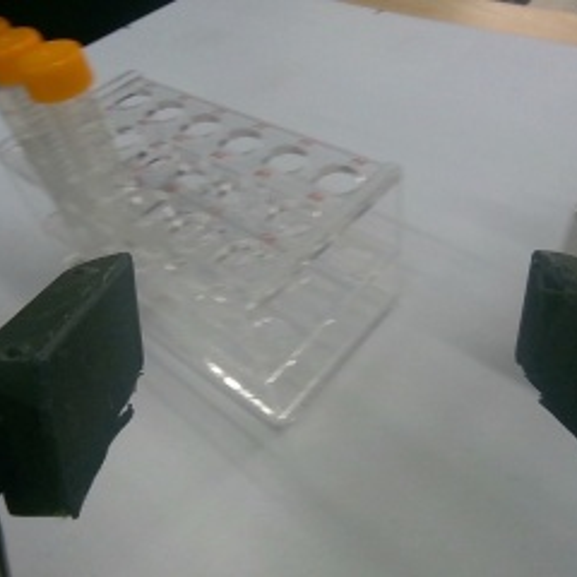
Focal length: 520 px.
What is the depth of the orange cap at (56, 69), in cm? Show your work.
Physical size: about 1.9 cm
Edge pixels: (24, 83), (84, 59)
Apparent size = sqrt((84 - 24)^2 + (83 - 59)^2) = 65 px
Distance from the camera = focal length * physical size / apparent size = 520 * 1.9 / 65 = 15.2 cm
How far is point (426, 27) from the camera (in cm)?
41.2
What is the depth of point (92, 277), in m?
0.087
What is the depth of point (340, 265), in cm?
25.2
